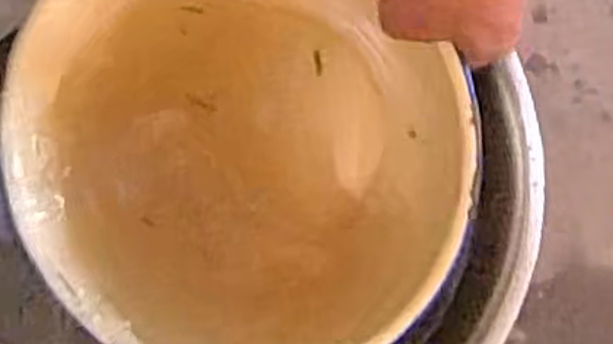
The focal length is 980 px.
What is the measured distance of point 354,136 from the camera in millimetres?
539

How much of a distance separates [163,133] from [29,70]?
0.259ft

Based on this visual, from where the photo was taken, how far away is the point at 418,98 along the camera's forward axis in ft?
1.74

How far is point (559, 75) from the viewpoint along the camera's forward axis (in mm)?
598

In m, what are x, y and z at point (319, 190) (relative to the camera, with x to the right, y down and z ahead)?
(0.007, 0.010, 0.539)

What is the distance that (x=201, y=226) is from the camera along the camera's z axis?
0.54 metres

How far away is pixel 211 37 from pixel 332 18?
67 mm

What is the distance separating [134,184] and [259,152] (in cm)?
7.0

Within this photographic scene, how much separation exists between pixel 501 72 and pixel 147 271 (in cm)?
21.3

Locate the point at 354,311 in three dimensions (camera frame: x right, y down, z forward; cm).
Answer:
(2.5, 7.2, 51.8)

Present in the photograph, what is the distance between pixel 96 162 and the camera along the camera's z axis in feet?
1.75

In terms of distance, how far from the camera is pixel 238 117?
1.779ft

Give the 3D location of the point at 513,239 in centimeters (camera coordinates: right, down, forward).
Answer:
(10.1, 3.3, 48.4)

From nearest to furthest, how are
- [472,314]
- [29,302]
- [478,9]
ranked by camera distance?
[478,9]
[472,314]
[29,302]

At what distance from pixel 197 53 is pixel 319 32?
68mm

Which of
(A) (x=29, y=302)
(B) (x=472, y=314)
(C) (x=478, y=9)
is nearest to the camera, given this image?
(C) (x=478, y=9)

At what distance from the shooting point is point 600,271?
58.3 cm

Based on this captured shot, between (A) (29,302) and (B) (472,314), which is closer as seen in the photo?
(B) (472,314)

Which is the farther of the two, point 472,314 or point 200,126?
point 200,126

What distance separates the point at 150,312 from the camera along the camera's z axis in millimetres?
524

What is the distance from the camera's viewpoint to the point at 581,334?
57.6cm

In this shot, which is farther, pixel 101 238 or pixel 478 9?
pixel 101 238

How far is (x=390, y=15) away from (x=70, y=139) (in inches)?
7.59
